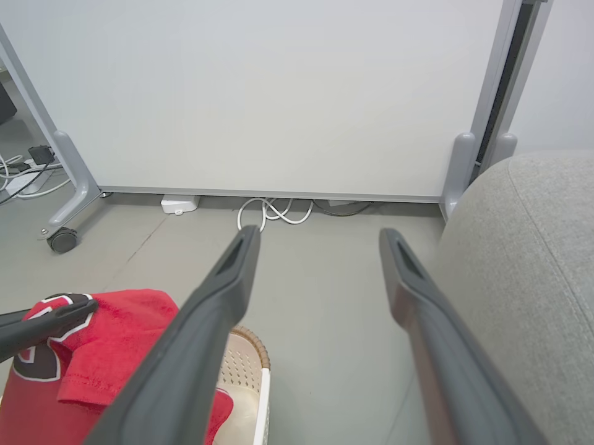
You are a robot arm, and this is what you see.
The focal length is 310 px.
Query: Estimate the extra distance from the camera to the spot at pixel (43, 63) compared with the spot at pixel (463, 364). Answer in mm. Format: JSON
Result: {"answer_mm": 596}
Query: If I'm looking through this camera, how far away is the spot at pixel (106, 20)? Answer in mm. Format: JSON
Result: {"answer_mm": 570}
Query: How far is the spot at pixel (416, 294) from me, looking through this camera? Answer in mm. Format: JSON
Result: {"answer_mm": 74}
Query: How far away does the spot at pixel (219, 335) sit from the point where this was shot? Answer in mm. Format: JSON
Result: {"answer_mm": 75}
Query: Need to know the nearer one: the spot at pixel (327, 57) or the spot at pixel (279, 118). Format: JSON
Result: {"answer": "spot at pixel (327, 57)"}
